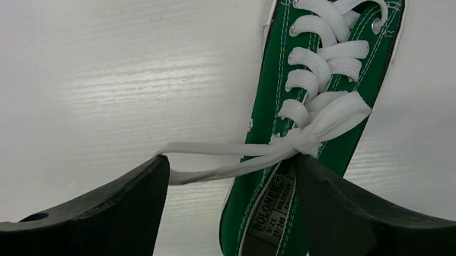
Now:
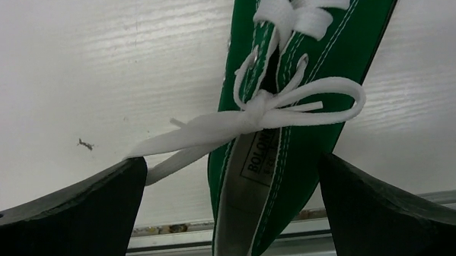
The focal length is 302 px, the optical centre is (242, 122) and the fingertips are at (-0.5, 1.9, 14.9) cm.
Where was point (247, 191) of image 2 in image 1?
[251, 248]
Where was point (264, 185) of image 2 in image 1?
[267, 243]
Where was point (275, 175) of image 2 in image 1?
[284, 234]
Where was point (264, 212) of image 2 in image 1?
out of view
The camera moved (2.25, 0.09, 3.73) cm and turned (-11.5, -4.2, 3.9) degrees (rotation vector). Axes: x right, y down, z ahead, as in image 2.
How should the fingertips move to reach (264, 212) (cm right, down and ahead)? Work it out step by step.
In image 1: out of view, so can't triangulate
Depth ≈ 14.4 cm
Right of the camera = (x − centre x) × depth / focal length = (264 − 242) × 14.4 / 302 = 1.0 cm
Down from the camera = (y − centre y) × depth / focal length = (212 − 122) × 14.4 / 302 = 4.3 cm
From the fingertips = (right, down, depth) − fingertips = (1.0, 4.3, 14.4) − (-0.5, 1.9, 14.9) = (1.5, 2.4, -0.5) cm
Would the fingertips close on that exact spot? maybe
